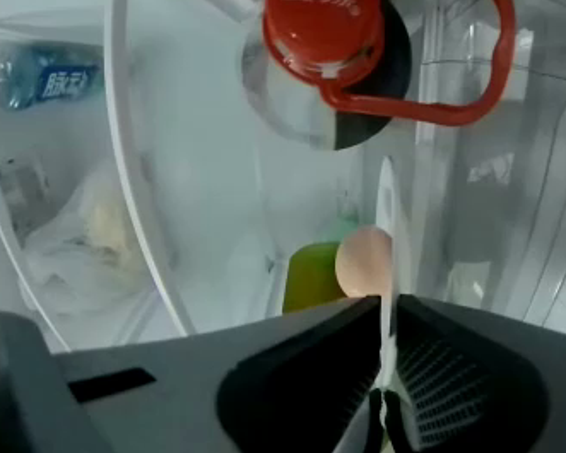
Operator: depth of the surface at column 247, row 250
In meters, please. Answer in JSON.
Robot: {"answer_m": 0.51}
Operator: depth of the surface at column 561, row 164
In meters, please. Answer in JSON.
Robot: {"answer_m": 0.09}
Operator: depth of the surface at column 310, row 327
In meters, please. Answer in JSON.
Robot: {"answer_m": 0.09}
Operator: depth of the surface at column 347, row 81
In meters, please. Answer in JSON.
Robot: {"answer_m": 0.07}
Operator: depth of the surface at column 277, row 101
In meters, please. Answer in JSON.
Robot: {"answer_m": 0.13}
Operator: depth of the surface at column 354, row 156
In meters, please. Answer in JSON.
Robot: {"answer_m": 0.38}
